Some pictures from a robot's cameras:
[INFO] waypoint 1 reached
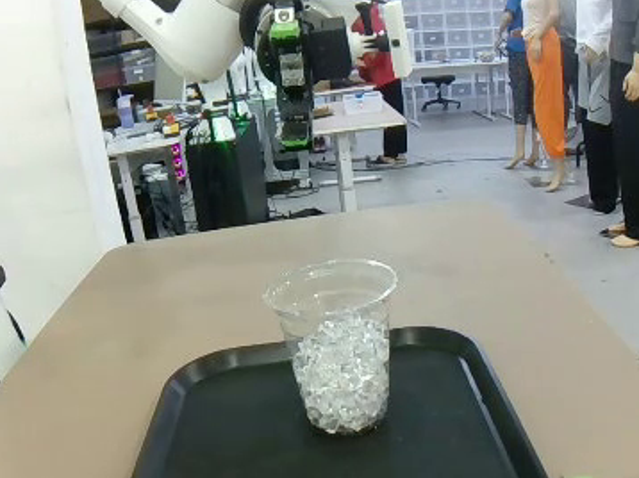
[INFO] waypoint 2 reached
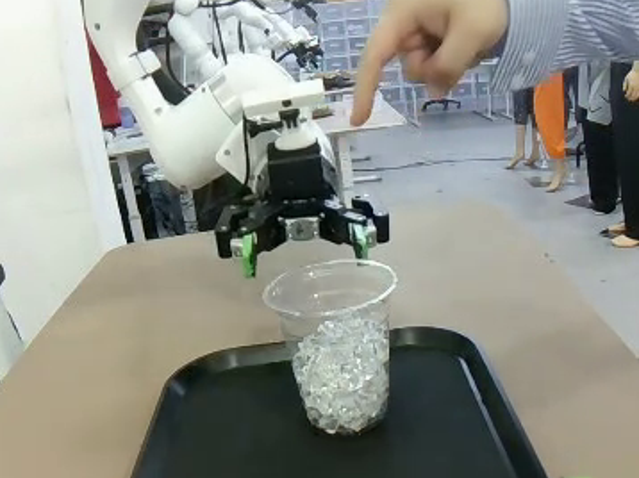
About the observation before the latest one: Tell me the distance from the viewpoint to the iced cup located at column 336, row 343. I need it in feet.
1.3 ft
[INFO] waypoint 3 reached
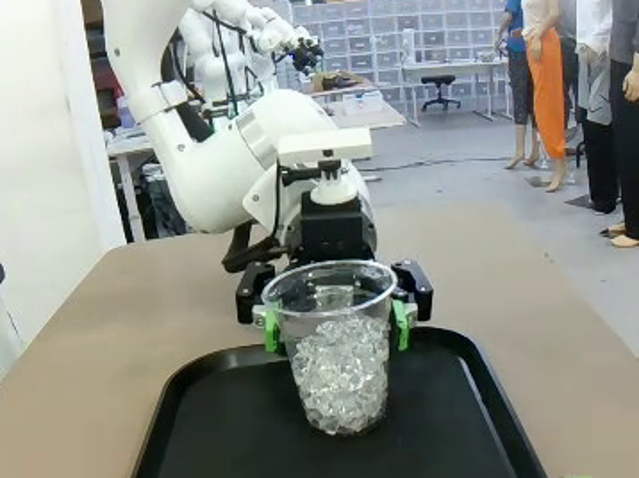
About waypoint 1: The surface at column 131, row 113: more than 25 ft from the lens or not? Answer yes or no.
No
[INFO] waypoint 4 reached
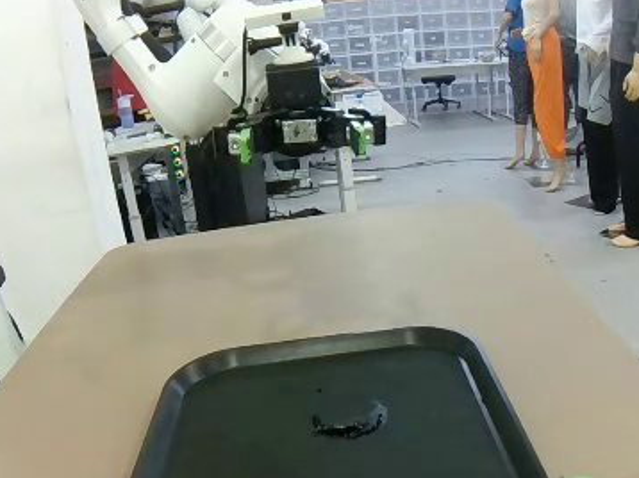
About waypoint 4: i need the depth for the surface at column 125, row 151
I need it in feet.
9.9 ft
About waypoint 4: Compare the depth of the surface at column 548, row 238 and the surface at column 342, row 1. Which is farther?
The surface at column 342, row 1
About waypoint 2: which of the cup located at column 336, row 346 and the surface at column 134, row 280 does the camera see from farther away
The surface at column 134, row 280
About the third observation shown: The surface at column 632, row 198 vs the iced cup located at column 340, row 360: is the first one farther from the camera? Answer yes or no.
Yes
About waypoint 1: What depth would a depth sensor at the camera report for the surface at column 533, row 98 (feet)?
15.8 ft
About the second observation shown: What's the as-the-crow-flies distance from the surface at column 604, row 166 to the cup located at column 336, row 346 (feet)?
12.4 ft
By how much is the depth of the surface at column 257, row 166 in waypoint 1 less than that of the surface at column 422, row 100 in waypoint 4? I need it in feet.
8.2 ft
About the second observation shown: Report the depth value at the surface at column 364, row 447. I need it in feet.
1.3 ft
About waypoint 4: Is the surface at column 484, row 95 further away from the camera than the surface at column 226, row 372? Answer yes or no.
Yes
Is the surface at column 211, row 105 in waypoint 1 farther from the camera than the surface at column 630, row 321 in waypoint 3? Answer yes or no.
Yes
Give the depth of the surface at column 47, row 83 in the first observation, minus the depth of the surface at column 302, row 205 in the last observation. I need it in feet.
-7.9 ft
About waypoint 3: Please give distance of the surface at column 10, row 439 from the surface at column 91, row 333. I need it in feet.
0.7 ft
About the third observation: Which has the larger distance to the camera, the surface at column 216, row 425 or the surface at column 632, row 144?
The surface at column 632, row 144
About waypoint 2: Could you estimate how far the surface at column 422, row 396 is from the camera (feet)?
1.5 ft
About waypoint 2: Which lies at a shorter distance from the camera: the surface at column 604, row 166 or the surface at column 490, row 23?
The surface at column 490, row 23
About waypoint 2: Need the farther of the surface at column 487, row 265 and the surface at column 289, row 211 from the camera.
The surface at column 487, row 265
